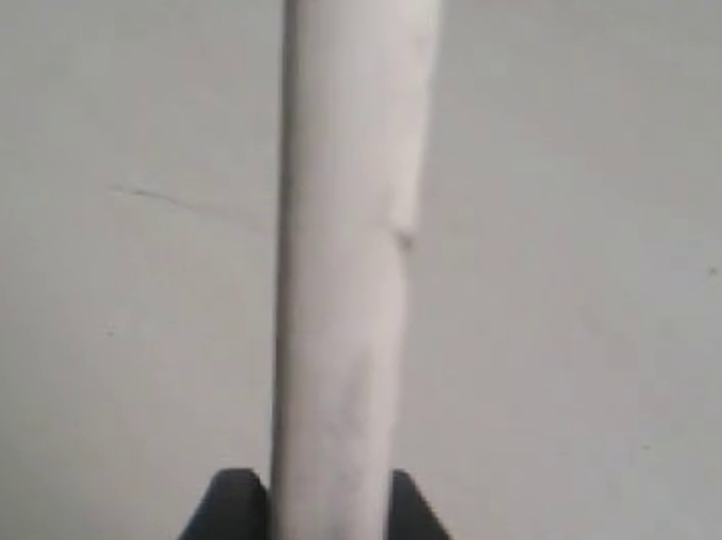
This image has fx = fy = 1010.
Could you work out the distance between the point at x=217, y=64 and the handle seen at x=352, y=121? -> approx. 377 mm
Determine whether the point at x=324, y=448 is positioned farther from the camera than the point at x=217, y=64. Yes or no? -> no
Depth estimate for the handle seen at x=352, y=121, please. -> approx. 71 mm
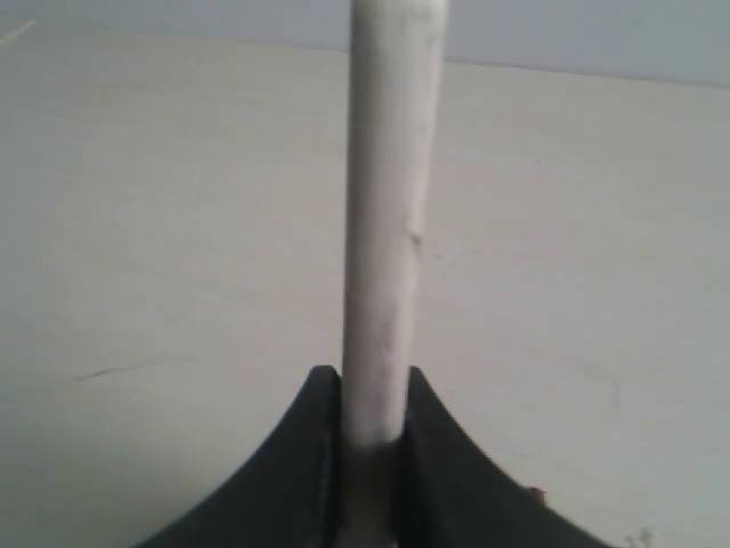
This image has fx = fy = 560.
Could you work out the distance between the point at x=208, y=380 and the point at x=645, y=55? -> approx. 393 mm
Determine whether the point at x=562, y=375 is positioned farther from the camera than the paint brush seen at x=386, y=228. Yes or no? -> yes
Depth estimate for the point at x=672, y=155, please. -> approx. 385 mm
